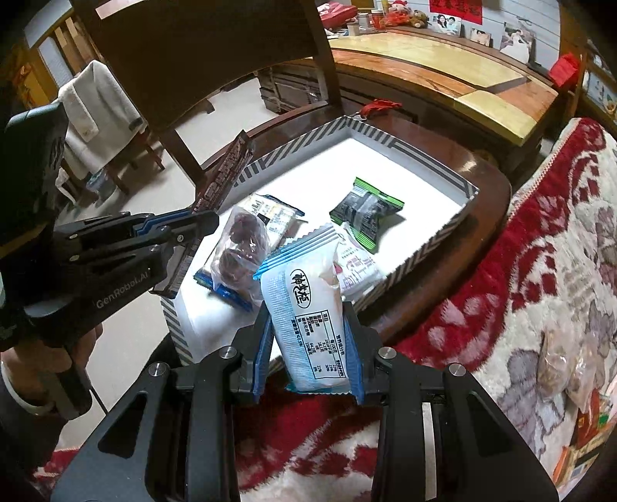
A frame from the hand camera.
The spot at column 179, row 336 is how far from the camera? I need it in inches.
7.5 in
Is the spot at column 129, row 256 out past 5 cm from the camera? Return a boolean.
True
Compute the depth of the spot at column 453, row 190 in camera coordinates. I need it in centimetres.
22.3 cm
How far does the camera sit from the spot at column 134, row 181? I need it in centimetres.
135.6 cm
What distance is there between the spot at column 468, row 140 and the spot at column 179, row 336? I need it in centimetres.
61.1 cm
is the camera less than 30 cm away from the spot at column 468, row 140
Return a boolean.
False
